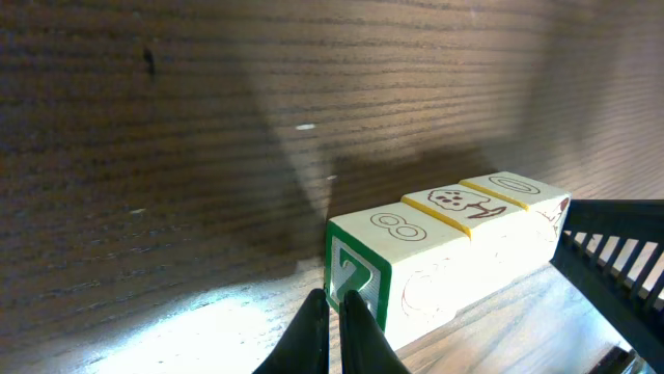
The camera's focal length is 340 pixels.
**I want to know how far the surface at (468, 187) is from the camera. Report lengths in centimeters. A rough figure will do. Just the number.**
13

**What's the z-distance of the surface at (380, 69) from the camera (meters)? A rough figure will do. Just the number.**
0.10

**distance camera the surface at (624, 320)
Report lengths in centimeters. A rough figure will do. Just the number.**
12

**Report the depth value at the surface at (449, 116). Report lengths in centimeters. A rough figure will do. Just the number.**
12

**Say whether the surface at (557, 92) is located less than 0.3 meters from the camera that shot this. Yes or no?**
Yes.

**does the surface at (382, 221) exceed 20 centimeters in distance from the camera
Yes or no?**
No.

